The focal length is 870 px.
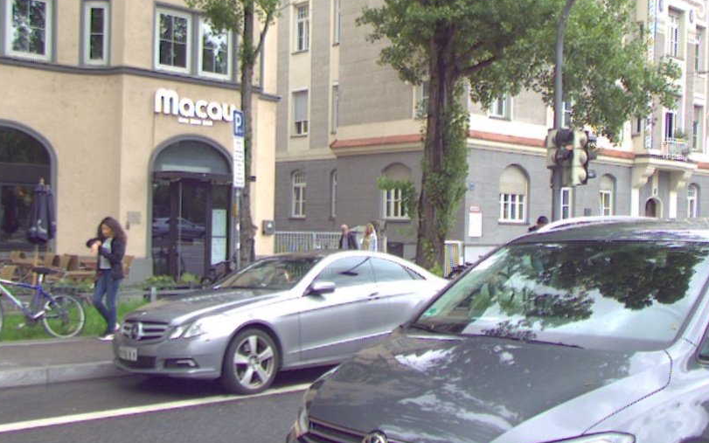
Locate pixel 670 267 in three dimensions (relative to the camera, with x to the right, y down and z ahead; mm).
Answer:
(2191, 314, 6187)

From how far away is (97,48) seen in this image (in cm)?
2119

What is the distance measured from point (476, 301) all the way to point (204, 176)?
17396 millimetres

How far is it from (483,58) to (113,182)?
9195 mm

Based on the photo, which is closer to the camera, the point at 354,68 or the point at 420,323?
the point at 420,323

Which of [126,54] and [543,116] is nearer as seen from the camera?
[126,54]

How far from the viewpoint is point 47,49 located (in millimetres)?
20459

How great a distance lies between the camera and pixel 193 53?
872 inches

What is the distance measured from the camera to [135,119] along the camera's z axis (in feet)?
68.5

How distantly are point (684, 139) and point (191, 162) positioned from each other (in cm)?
2596

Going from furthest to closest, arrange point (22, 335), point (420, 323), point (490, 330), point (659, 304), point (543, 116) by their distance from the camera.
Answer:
point (543, 116), point (22, 335), point (659, 304), point (420, 323), point (490, 330)

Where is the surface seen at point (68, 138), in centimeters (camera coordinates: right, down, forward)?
(-695, -193, 2071)

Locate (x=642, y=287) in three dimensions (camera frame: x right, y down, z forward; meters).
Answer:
(2.05, 0.46, 6.36)

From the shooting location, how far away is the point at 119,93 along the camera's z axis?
67.8ft

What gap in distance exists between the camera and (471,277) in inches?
190

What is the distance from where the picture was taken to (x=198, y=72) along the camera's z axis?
2227cm

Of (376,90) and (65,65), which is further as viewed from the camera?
(376,90)

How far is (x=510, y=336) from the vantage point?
4.23m

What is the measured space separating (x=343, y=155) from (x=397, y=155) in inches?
123

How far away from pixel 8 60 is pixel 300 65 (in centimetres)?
2123

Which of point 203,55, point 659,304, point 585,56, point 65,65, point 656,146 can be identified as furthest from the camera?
point 656,146

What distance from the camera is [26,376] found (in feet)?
28.7

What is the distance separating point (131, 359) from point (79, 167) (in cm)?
1325
